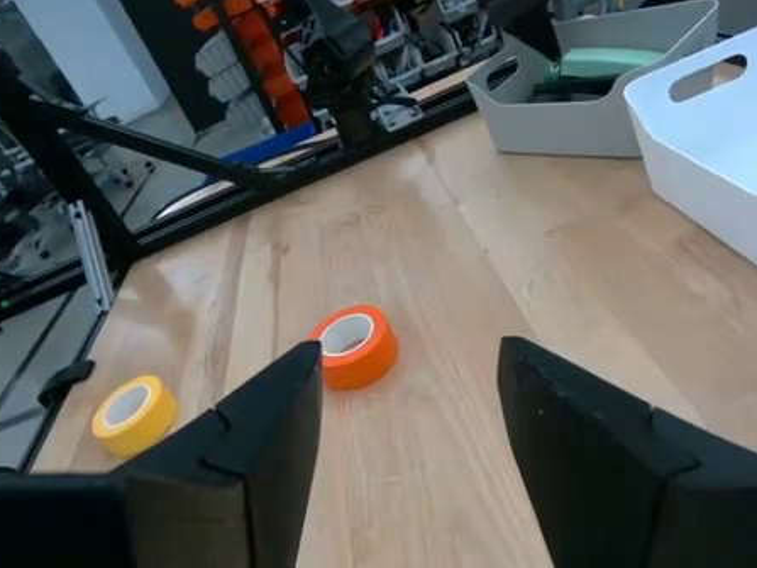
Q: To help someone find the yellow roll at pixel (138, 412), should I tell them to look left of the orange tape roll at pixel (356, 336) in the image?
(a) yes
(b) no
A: a
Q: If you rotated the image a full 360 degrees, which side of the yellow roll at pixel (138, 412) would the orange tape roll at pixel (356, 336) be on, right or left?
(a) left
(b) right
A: b
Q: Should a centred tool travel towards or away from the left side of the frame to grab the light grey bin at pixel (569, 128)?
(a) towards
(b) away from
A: b
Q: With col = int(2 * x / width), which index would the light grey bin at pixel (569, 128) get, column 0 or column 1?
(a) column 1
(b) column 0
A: a
